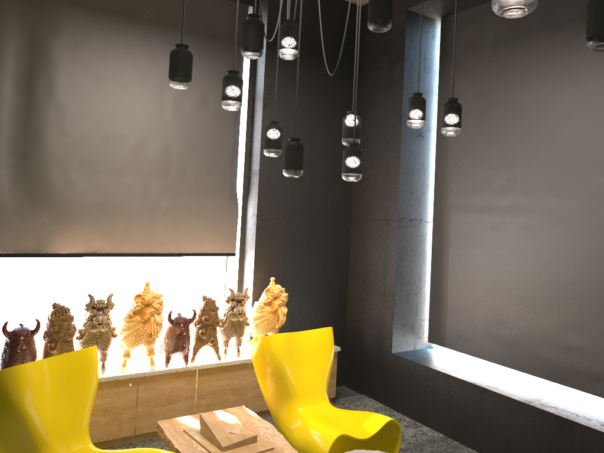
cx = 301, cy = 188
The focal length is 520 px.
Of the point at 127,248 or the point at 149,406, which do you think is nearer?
the point at 149,406

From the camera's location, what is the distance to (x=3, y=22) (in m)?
3.89

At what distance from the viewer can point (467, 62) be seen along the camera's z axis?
480 cm

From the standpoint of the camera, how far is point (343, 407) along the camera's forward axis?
4710mm

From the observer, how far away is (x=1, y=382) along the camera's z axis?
2640 mm

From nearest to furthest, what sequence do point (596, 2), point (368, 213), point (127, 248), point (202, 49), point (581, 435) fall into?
point (596, 2), point (581, 435), point (127, 248), point (202, 49), point (368, 213)

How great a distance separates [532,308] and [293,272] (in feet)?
6.91

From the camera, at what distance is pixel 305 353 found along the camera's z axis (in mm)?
3819

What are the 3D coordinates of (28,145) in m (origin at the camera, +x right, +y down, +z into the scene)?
(-2.08, -0.33, 3.96)

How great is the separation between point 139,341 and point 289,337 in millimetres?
1084

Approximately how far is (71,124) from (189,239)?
4.50 ft

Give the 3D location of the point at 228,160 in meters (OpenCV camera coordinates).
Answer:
(-0.69, -0.26, 4.88)

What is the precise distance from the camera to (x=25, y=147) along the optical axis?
3.95 metres

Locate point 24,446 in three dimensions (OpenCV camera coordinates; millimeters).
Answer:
(-1425, 1325, 2679)

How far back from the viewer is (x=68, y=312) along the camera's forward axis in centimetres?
353

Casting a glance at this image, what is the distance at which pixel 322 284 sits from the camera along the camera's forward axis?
17.0 ft

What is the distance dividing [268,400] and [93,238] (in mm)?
1887

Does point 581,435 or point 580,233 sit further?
point 580,233

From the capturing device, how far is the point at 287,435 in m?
3.53

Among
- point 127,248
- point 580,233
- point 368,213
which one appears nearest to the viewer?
point 580,233

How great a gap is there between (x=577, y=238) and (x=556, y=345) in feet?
2.71

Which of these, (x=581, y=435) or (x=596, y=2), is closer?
(x=596, y=2)

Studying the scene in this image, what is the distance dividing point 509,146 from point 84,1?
12.1ft
